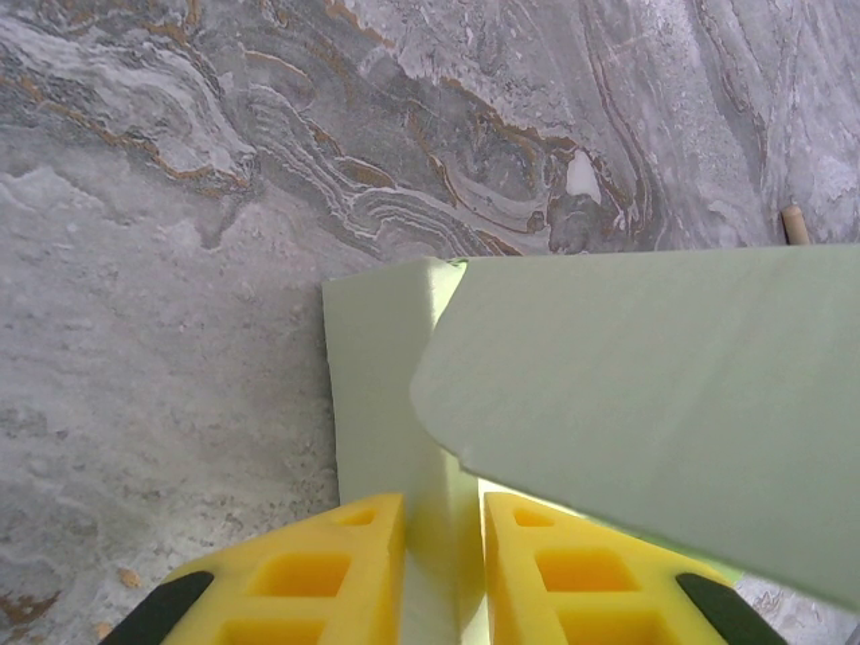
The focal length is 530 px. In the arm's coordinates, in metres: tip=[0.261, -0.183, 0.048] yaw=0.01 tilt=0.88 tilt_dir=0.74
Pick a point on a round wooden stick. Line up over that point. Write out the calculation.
Round wooden stick: pixel (793, 215)
Where the gripper would land: (443, 521)
Offset right in the picture ≈ 0.323 m
Offset up in the picture ≈ 0.124 m
Picture right, in the arm's axes = (cos(yaw), sin(yaw)) = (cos(0.01), sin(0.01)) = (1.000, 0.010)
Picture up, in the arm's axes = (-sin(yaw), cos(yaw)) = (-0.010, 1.000)
Move = offset right × picture right + offset up × picture up = 0.323 × (1.000, 0.010) + 0.124 × (-0.010, 1.000) = (0.322, 0.127) m
Goal = tip + move = (0.261, -0.183) + (0.322, 0.127) = (0.583, -0.056) m
Length of the move = √(0.322² + 0.127²) = 0.346 m
Lined up already (within 0.02 m)? 0.346 ≥ 0.02, so no
